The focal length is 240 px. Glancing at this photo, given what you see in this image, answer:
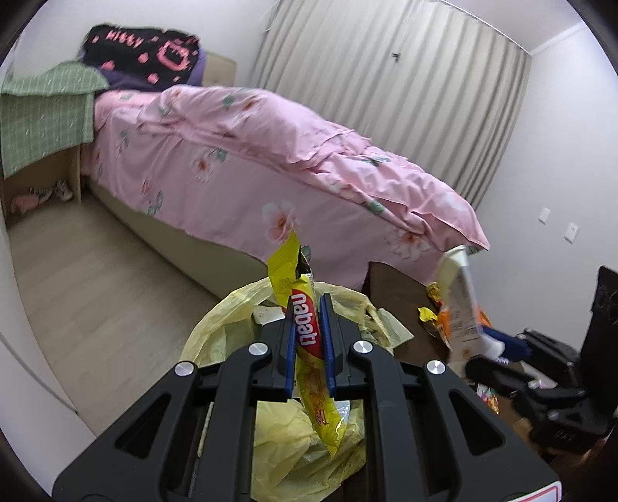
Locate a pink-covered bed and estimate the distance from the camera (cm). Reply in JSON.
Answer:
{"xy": [270, 155], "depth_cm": 51.7}

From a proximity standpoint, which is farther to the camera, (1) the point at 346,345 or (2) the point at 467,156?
(2) the point at 467,156

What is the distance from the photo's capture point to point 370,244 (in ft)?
1.794

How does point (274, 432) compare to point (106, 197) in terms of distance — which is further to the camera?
point (106, 197)

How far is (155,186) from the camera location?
0.723m

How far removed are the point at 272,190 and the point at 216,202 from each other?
0.192 metres

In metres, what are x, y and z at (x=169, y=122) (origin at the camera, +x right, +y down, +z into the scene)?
(-0.456, -0.414, 0.615)

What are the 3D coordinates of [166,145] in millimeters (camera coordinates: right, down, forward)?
(-464, -337, 637)

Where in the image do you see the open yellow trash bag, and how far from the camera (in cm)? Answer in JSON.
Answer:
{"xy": [232, 321], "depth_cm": 24.3}

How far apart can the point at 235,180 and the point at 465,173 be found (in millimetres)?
2140

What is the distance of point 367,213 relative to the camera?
523 millimetres

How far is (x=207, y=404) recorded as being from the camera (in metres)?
0.061

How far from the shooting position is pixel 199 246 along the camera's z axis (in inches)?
29.14

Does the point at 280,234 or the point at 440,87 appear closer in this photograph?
the point at 280,234

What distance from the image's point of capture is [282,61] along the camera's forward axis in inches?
76.24

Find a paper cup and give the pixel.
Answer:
(462, 301)

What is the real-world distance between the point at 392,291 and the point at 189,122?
723 mm

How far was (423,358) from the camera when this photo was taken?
10.71 inches

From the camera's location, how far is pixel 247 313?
0.855 ft

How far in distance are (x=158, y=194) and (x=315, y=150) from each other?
598 mm

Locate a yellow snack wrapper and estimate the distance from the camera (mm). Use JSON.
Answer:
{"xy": [307, 328], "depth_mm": 96}
